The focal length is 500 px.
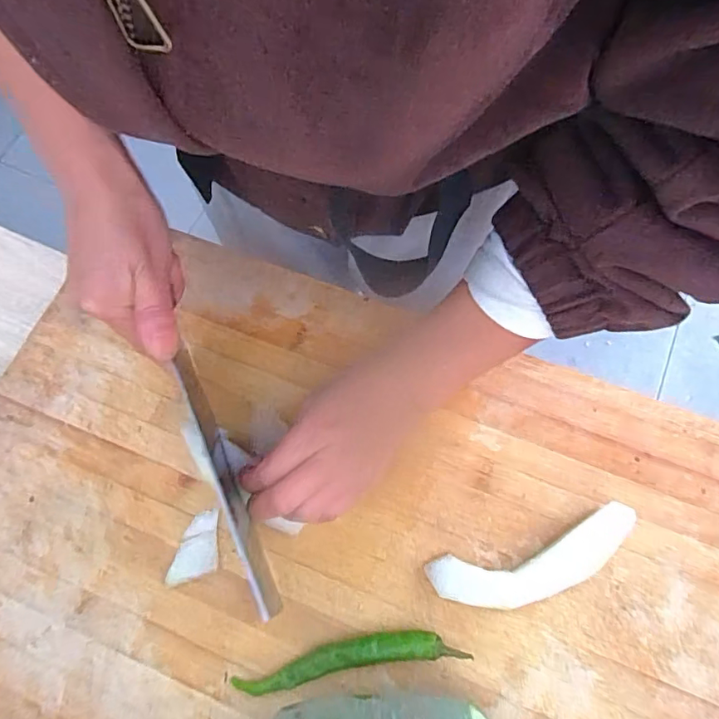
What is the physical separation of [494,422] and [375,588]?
5.31 inches

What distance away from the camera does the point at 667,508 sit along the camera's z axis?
329mm

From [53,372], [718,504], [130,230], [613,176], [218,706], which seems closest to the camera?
[613,176]

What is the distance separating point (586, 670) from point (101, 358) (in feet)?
1.256

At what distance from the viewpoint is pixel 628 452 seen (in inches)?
13.46

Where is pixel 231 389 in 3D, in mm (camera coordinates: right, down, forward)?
(-92, 22, 362)

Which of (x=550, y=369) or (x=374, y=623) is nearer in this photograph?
(x=374, y=623)

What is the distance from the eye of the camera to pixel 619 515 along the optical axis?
1.024 ft

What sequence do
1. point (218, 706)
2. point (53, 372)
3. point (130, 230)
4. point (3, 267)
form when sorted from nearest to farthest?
point (130, 230) < point (218, 706) < point (53, 372) < point (3, 267)

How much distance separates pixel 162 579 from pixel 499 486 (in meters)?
0.228

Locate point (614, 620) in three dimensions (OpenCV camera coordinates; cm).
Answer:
(15.7, 16.1, 31.0)

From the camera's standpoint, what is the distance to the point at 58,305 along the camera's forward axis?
0.386m

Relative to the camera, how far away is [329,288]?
392mm

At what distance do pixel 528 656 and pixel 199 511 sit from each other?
22.6 cm

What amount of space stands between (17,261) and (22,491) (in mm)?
202

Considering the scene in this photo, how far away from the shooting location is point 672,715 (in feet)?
0.959

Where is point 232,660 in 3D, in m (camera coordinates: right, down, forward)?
(-0.077, 0.182, 0.305)

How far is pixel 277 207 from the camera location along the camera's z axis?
0.342 metres

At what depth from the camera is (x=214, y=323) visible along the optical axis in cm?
37.7

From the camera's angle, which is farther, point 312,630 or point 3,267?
point 3,267

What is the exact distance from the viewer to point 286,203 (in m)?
0.331

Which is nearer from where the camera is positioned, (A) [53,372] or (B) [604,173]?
(B) [604,173]

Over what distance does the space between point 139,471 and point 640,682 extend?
0.340 m
